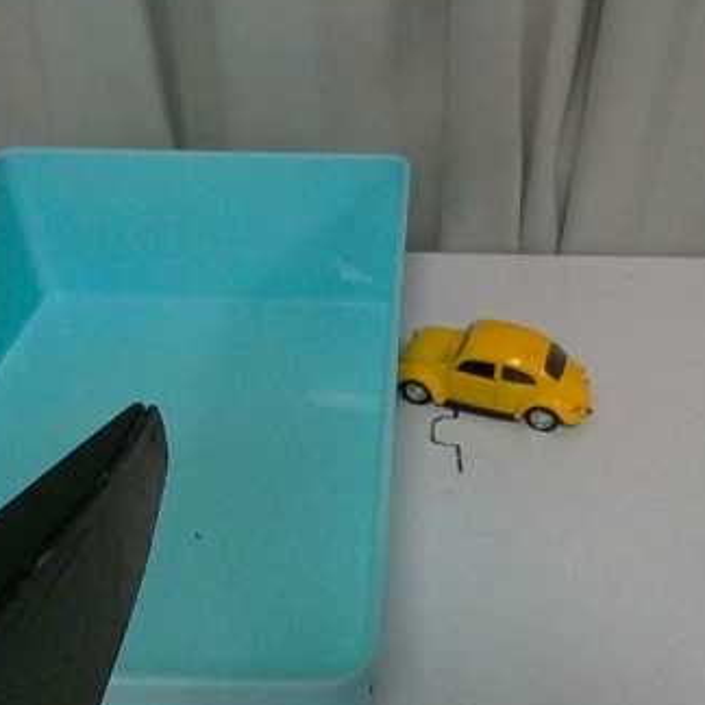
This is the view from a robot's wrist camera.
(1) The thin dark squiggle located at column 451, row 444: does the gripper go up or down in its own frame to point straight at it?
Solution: down
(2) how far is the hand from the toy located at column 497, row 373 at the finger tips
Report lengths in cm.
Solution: 36.2
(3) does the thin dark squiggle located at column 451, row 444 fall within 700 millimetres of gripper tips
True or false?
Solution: True.
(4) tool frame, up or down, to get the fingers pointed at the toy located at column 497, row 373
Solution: down
